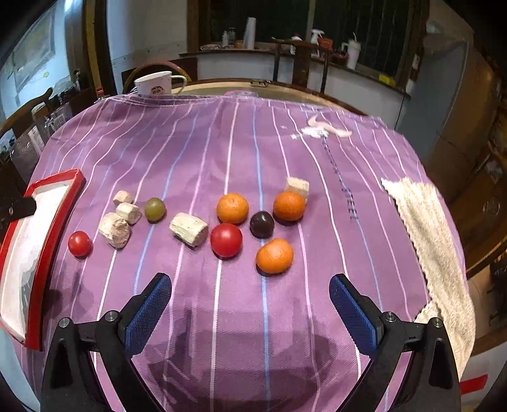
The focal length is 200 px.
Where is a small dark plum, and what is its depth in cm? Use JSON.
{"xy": [261, 224], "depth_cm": 19.6}
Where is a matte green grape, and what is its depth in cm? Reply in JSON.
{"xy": [154, 208], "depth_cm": 19.9}
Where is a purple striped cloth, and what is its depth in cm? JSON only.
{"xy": [203, 152], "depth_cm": 28.3}
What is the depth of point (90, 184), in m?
0.242
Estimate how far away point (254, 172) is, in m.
0.267
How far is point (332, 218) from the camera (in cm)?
22.3
